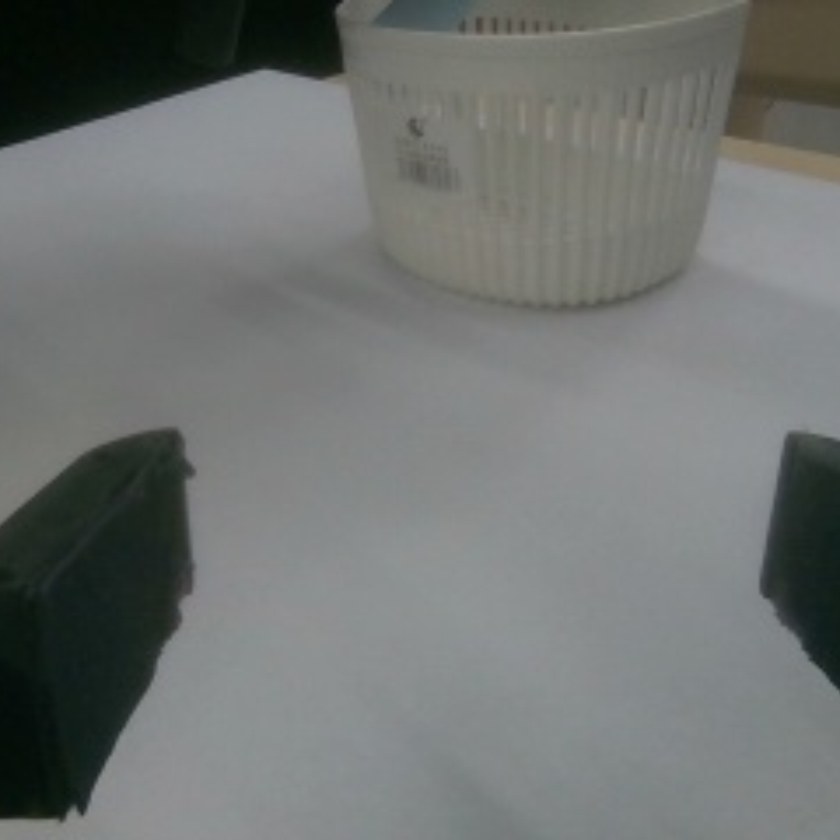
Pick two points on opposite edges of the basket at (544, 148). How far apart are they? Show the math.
Actual span ≈ 13.4 cm
Edges: (362, 154), (715, 154)
Apparent span = 715 − 362 = 353 px
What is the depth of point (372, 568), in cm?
20.6
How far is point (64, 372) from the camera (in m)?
0.29
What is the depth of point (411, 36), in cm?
25.3
